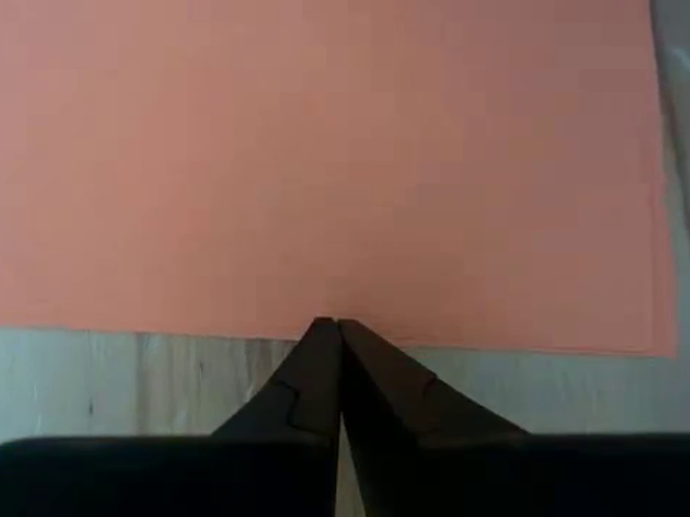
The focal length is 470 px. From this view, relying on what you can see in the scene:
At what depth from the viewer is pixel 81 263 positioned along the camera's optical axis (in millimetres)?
106

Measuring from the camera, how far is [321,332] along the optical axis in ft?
0.306

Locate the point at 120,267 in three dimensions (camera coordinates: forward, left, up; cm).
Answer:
(10.6, 5.3, -0.2)

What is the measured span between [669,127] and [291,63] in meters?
0.084

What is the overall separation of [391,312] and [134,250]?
61 millimetres

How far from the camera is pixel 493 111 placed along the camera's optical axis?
108 millimetres

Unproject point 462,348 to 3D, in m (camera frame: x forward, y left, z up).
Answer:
(0.100, -0.024, -0.019)

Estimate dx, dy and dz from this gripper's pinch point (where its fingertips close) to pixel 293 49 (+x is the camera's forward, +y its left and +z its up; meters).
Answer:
(0.003, 0.012, 0.070)

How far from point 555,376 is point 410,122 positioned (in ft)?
0.205

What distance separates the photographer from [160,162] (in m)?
0.109

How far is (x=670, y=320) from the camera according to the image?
0.324 feet

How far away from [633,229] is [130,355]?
11.2cm

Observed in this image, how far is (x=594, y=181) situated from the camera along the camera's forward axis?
10.4 cm

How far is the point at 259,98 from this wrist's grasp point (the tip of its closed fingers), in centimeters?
6.1

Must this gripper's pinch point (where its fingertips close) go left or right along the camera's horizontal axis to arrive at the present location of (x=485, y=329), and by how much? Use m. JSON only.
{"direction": "right", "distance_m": 0.029}

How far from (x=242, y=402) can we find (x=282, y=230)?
39 millimetres

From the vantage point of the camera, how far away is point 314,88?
4.36 inches

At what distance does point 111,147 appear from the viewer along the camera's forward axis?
0.110 m

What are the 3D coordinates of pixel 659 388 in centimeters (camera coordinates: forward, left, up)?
(9.7, -6.1, -2.5)

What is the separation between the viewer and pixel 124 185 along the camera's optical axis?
0.357ft

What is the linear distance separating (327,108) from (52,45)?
0.250 ft
